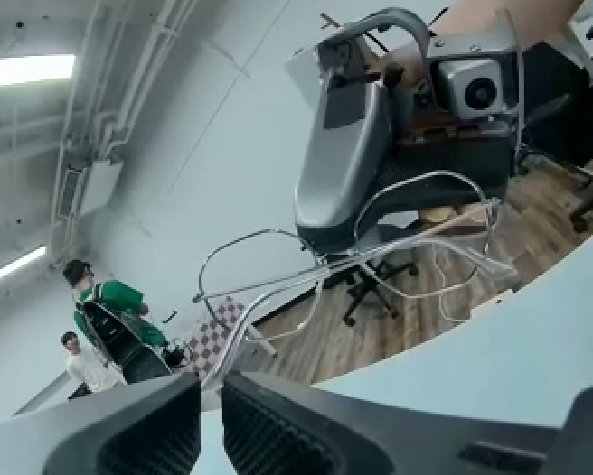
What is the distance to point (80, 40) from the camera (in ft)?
5.863

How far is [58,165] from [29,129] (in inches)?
21.16

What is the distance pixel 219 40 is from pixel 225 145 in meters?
1.105

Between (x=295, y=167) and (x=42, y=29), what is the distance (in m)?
2.759

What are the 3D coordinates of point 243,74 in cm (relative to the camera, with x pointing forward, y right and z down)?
(248.7, -44.7, -162.9)

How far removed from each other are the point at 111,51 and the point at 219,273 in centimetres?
292.2

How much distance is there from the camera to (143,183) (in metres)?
3.218

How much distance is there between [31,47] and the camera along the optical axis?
1.369 metres

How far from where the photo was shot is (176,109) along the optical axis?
8.993 feet

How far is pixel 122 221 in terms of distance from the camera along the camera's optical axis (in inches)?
140.56

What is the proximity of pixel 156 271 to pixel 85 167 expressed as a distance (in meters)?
1.950

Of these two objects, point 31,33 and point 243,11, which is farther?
point 243,11

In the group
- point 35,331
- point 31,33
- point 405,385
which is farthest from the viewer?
point 35,331

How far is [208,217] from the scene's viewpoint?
10.577 feet

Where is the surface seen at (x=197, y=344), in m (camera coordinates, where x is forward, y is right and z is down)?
(1.999, -0.749, 0.867)

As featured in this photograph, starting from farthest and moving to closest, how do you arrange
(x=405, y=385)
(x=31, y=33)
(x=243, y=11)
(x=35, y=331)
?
(x=35, y=331), (x=243, y=11), (x=31, y=33), (x=405, y=385)

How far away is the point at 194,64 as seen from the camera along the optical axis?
2.498 meters

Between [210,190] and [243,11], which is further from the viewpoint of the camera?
[210,190]

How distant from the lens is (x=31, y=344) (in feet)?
8.263

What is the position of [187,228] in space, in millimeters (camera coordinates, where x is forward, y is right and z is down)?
(3354, -1400, -125)

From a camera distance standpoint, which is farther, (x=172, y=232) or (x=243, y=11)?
(x=172, y=232)

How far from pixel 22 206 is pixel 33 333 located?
1915 millimetres

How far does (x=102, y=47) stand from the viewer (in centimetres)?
195.4
